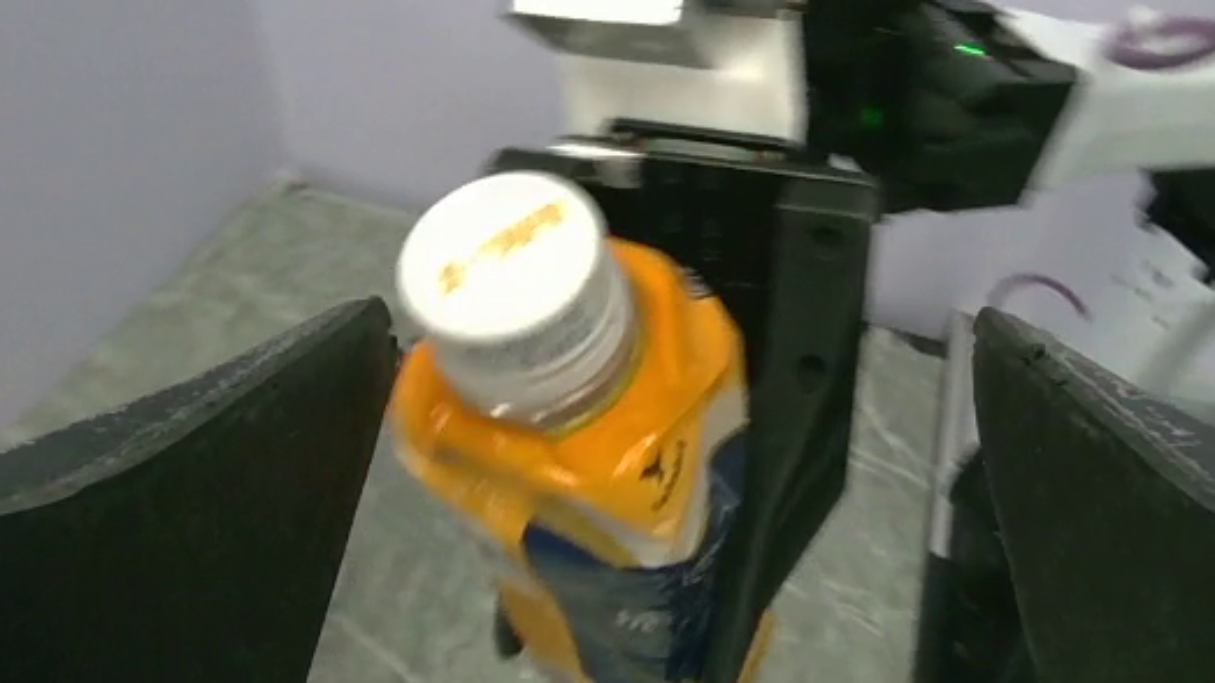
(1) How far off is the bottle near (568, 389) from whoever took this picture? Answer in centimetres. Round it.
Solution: around 15 cm
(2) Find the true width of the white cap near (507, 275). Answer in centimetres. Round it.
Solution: around 3 cm
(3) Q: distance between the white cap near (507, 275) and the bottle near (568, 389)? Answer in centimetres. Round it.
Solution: around 2 cm
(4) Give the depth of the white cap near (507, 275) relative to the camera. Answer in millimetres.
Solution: around 141 mm
